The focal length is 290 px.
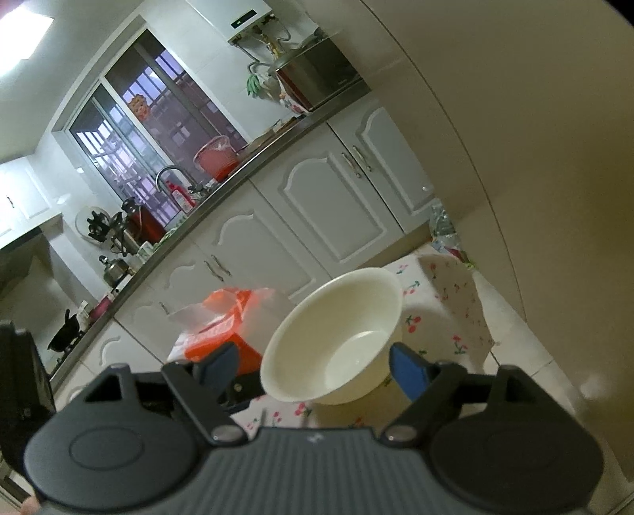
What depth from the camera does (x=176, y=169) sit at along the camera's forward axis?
150.2 cm

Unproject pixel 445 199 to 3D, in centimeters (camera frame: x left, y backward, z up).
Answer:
(-36.5, -77.0, 22.5)

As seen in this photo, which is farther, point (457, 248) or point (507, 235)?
point (457, 248)

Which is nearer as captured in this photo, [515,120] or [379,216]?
[515,120]

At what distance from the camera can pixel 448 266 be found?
318 mm

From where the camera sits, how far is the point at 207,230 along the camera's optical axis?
116.4cm

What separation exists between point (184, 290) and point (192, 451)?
4.490 feet

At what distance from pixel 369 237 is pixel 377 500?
46.85 inches

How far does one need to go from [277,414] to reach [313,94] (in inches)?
47.78

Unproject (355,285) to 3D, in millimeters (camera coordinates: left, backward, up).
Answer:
(-26, -201, -5)

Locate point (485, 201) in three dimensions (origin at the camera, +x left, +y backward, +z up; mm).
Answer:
(-334, -509, 152)

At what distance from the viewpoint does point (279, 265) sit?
4.055 feet

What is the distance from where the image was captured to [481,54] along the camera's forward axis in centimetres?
21.5

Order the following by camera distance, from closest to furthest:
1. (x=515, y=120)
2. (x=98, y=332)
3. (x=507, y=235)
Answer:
(x=515, y=120)
(x=507, y=235)
(x=98, y=332)

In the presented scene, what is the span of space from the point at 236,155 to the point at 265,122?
23.8 centimetres

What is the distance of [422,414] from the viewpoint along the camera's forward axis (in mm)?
62

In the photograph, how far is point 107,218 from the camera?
4.929ft

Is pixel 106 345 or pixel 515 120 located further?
pixel 106 345

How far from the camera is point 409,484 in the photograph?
42 millimetres

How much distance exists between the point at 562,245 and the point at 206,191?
1.55 metres

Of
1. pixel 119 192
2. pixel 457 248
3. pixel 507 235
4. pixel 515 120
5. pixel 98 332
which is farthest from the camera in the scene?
pixel 119 192

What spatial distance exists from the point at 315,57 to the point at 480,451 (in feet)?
4.34

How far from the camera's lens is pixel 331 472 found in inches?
1.80
